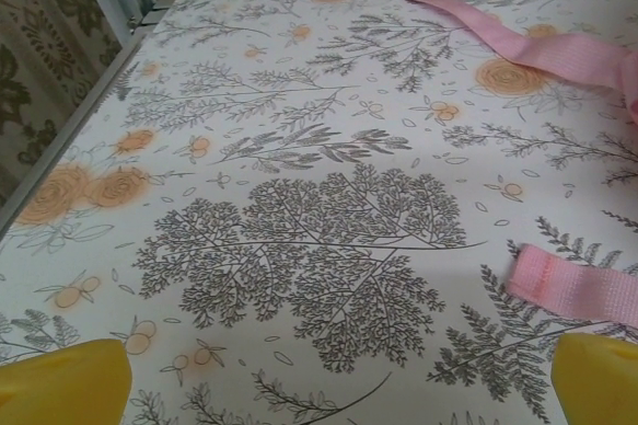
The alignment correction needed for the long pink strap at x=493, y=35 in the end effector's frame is 4.2 inches to the right and 1.8 inches up.
